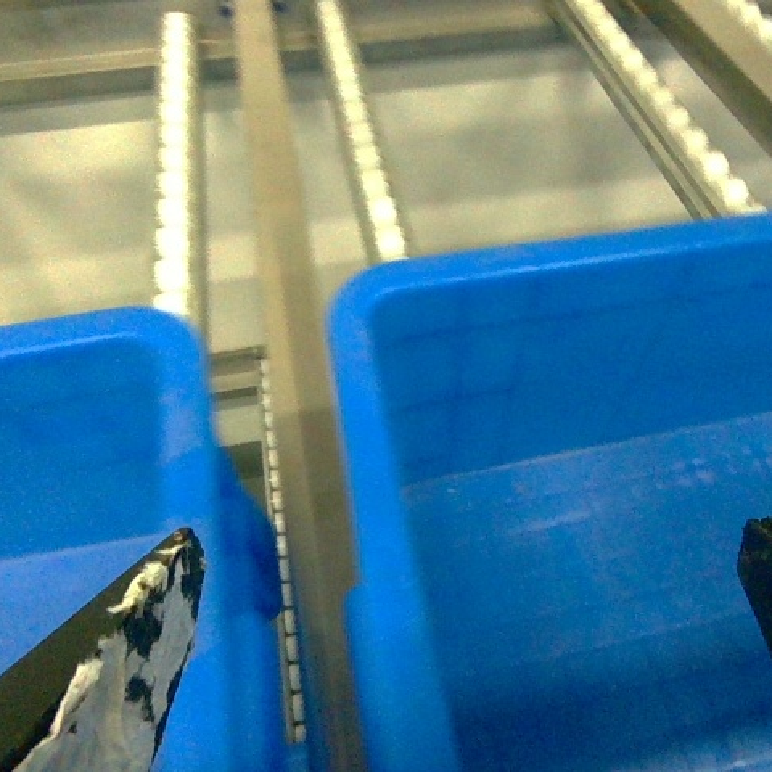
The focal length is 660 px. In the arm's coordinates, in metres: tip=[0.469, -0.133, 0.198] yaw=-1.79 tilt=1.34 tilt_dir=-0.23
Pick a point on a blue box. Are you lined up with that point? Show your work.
Blue box: at (616, 322)
Where the gripper would land if lowered straight down: (463, 732)
Offset right in the image ≈ 0.076 m
Offset up in the image ≈ 0.169 m
Image right, in the arm's axes = (cos(yaw), sin(yaw)) = (cos(-1.79), sin(-1.79)) = (-0.217, -0.976)
Image up, in the arm's axes = (-sin(yaw), cos(yaw)) = (0.976, -0.217)
Move = offset right * image right + offset up * image up = 0.076 * (-0.217, -0.976) + 0.169 * (0.976, -0.217) = (0.148, -0.111) m
Target = tip + move = (0.469, -0.133) + (0.148, -0.111) = (0.617, -0.244) m
Length of the move = sqrt(0.148^2 + (-0.111)^2) = 0.185 m
Lined up (within 0.02 m)? 0.185 >= 0.02, so no
